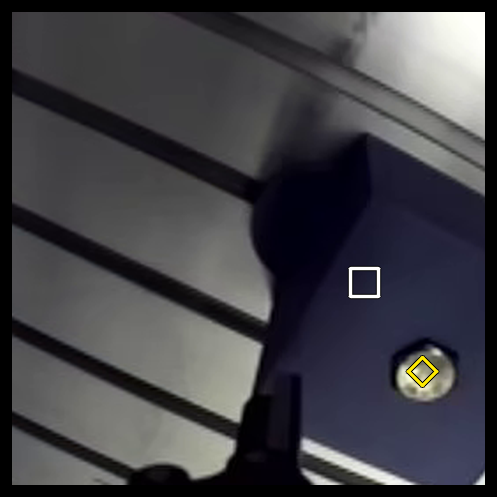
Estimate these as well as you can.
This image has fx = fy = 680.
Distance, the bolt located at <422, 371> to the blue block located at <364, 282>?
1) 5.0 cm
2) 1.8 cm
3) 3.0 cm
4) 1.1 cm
3)

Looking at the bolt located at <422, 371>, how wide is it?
1.8 cm

